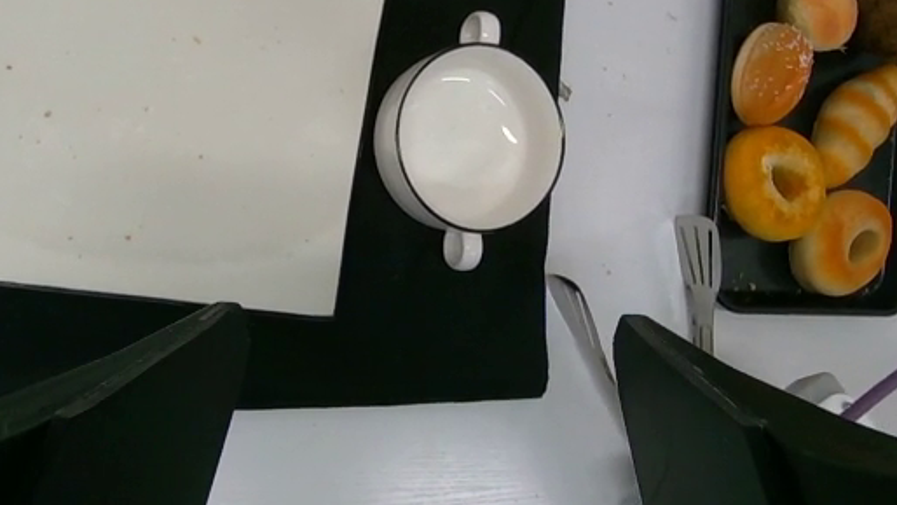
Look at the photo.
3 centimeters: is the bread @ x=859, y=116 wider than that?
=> yes
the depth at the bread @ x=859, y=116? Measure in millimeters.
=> 546 millimeters
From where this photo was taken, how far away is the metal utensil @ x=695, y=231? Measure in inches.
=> 20 inches
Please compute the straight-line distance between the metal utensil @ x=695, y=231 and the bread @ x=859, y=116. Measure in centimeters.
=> 18 centimeters
